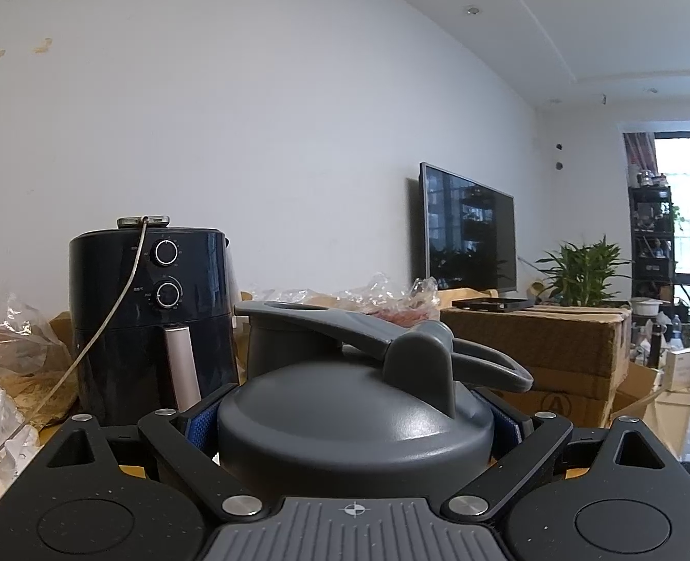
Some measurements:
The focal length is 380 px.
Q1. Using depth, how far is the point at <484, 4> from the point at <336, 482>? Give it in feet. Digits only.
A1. 7.5

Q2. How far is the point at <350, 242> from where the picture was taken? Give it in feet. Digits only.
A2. 4.5

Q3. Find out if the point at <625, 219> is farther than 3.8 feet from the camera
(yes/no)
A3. Yes

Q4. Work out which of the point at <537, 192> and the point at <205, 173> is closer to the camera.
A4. point at <205, 173>

